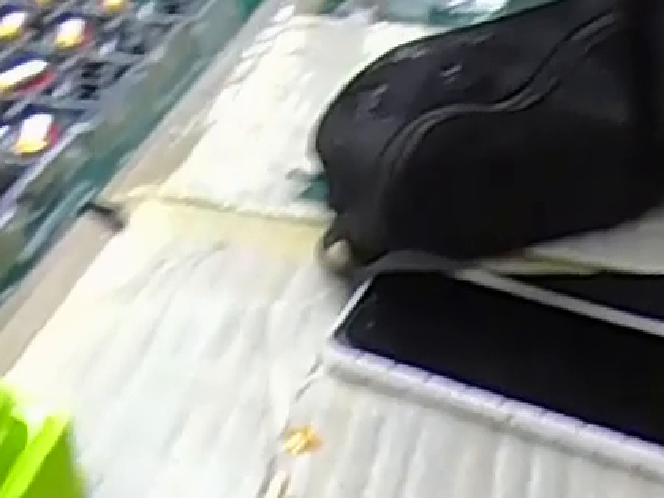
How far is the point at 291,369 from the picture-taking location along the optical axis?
43.2 centimetres

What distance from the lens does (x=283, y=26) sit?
2.424 feet

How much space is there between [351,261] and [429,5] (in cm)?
36.8

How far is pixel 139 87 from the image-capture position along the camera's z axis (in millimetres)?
615

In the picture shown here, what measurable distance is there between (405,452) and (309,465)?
3.6 cm

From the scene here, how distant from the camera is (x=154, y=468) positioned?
386 millimetres

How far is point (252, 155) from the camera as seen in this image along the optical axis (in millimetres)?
576

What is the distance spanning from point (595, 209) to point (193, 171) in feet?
0.662

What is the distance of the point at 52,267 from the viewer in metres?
0.485

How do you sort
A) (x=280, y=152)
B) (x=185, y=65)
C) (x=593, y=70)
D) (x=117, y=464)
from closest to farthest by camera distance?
(x=117, y=464) < (x=593, y=70) < (x=280, y=152) < (x=185, y=65)

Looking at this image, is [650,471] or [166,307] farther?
[166,307]

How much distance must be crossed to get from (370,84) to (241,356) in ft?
0.618

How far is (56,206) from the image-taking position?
1.715 ft

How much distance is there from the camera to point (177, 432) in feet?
1.323

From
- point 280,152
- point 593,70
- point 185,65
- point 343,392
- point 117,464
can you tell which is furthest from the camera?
point 185,65

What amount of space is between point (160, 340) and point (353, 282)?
90 millimetres

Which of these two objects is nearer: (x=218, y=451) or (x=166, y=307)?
(x=218, y=451)

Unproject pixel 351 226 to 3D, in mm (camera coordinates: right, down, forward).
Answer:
(9, -10, 486)

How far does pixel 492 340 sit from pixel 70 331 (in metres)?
0.172

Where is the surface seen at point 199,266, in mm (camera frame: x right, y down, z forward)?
(-60, 8, 488)

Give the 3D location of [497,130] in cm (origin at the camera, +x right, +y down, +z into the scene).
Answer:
(7.4, -5.4, 49.3)

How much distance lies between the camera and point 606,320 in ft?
1.502

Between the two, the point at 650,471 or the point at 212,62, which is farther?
the point at 212,62
